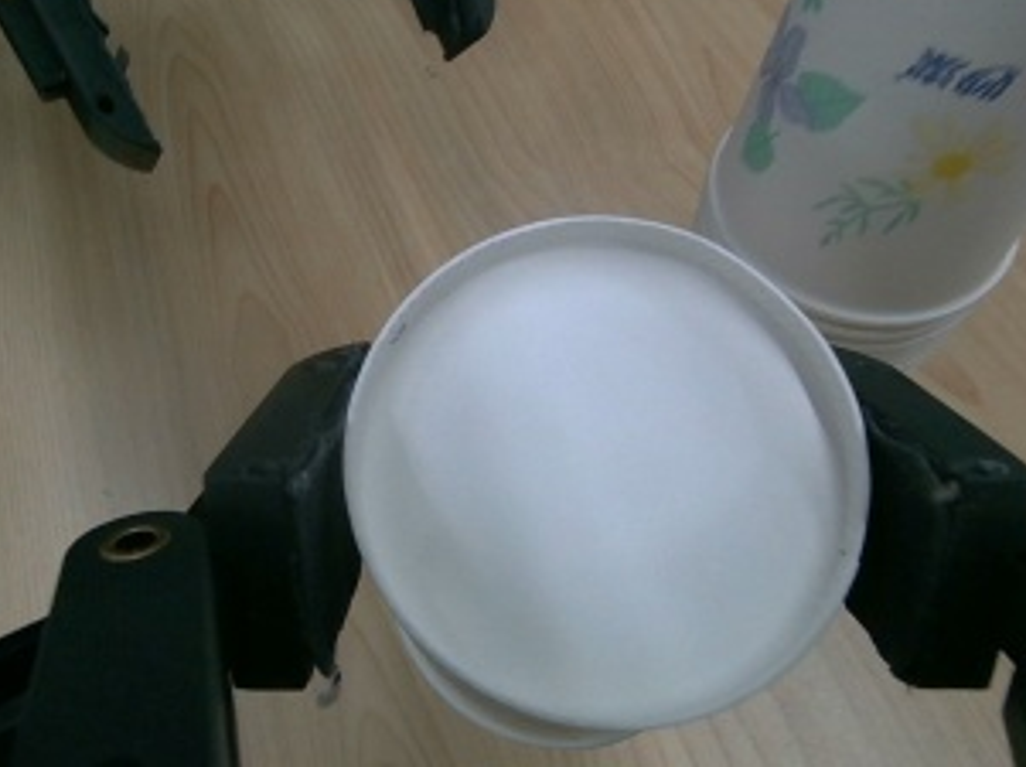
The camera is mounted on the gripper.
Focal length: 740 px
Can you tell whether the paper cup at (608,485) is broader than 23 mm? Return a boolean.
true

